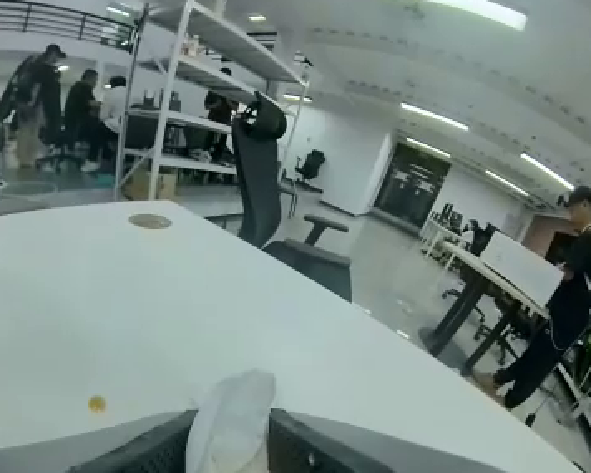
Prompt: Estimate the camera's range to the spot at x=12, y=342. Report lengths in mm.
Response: Around 77 mm.

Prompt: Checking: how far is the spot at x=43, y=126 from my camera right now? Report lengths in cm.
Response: About 193.8 cm.

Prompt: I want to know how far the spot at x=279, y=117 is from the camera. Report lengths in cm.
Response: Looks like 109.5 cm.

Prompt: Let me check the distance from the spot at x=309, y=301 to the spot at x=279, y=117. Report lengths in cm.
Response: It comes to 103.2 cm.

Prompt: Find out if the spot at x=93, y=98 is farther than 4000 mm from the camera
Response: no

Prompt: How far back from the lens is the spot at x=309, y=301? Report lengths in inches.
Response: The camera is 9.8 in from the spot at x=309, y=301.

